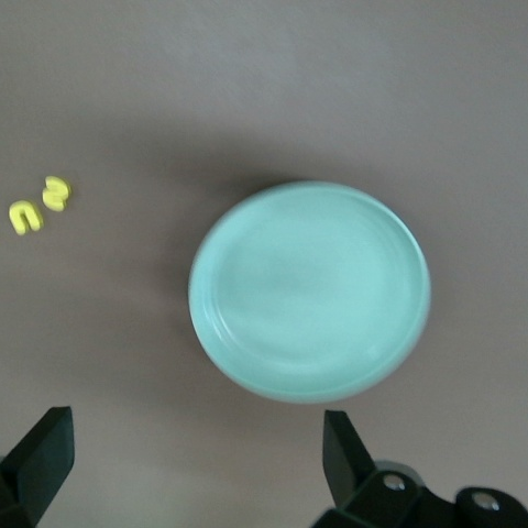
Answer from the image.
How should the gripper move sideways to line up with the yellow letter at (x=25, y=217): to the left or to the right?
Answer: left
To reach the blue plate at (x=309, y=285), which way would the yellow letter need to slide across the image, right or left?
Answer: right
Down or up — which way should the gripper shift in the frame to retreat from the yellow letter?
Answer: down
